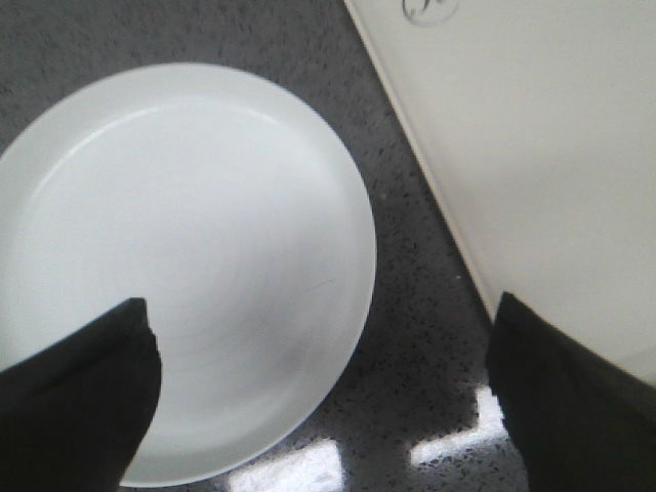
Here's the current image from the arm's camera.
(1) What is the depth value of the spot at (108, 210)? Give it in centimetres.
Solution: 25.1
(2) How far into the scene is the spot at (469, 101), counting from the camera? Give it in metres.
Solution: 0.249
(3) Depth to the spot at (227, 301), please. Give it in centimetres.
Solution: 23.2
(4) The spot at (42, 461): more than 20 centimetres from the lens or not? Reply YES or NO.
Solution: NO
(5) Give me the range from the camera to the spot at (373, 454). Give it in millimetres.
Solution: 210
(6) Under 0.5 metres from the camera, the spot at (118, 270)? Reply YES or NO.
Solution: YES
